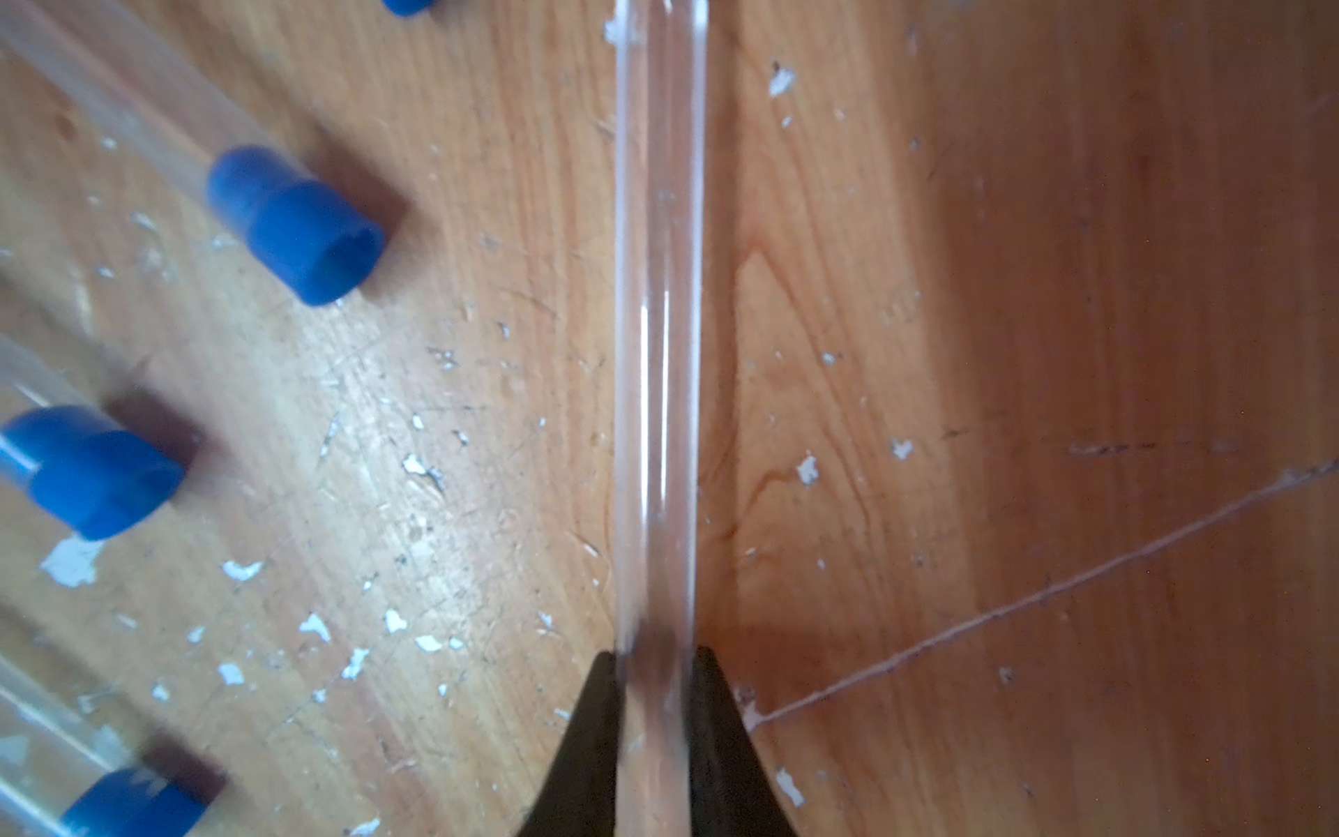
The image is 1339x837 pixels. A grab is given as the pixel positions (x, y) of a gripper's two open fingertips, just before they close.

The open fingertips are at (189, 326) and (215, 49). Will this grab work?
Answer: No

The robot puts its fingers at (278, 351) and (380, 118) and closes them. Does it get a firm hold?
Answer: Yes

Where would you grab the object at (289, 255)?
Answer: [[249, 323], [358, 108]]

